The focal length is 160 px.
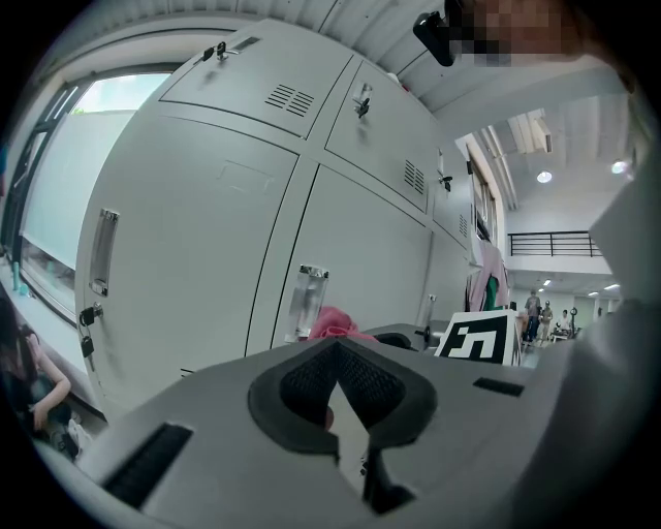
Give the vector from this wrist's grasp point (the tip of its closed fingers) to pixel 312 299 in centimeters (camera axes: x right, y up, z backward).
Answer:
(-3.6, 0.5, -9.5)

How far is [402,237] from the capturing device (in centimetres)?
27.9

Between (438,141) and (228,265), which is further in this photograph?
(438,141)

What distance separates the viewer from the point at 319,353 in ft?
0.277

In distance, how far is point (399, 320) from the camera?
0.931ft

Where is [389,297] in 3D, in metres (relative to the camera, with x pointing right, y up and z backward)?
(0.103, -0.061, -0.268)

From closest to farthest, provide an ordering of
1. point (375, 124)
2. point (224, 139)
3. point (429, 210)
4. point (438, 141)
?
point (224, 139) < point (375, 124) < point (429, 210) < point (438, 141)

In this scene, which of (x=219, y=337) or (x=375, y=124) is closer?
(x=219, y=337)

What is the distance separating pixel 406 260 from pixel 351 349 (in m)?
0.245

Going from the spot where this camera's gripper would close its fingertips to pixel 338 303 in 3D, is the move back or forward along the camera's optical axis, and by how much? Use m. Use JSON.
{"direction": "forward", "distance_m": 0.113}

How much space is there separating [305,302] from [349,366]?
124mm

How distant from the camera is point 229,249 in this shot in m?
0.159

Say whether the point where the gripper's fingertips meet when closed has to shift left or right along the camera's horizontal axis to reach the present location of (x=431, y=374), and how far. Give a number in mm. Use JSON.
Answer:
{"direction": "right", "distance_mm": 39}

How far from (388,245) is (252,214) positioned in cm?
21.7

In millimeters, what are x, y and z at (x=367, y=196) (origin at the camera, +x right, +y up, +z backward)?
(56, 109, -241)

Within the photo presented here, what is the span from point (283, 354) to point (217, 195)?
183 mm

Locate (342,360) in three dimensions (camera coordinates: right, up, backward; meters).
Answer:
(0.006, -0.065, -0.094)

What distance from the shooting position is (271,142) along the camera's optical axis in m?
0.171

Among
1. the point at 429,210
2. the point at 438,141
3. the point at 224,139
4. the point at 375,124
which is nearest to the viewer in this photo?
the point at 224,139

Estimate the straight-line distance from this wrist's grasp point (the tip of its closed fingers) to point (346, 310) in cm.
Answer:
12.2

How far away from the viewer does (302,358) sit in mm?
77

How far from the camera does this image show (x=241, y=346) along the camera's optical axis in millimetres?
165

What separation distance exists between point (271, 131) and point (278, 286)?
0.213 metres

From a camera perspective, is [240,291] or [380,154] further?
[380,154]

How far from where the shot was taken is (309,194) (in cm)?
19.9

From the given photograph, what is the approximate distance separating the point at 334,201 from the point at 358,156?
0.343 ft

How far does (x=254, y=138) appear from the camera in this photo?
161 millimetres
